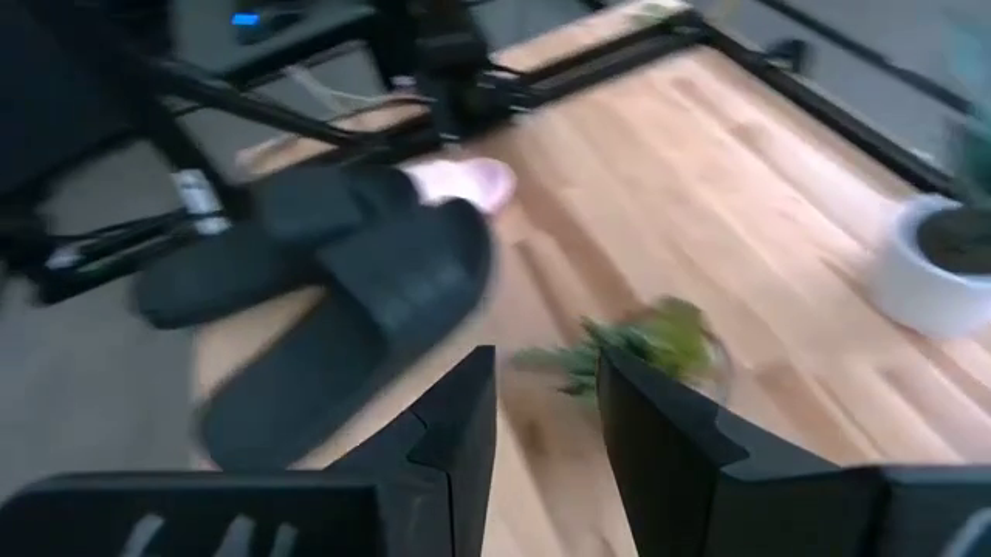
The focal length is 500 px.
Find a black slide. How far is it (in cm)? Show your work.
Position in the image: (408, 269)
Edge pixels: (204, 445), (478, 210)
Apparent span = √((478 - 204)² + (445 - 210)²) = 361 px
Physical span ≈ 23.8 cm
Depth = focal length × physical span / apparent span = 500 × 23.8 / 361 = 33.0 cm
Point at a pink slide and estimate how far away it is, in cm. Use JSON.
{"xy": [476, 180], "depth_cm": 65.2}
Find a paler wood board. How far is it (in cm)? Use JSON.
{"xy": [697, 198], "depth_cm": 59.2}
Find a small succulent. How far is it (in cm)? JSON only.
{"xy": [661, 338], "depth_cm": 39.9}
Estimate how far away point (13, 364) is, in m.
1.87
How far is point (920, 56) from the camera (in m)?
2.15
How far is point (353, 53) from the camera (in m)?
1.08
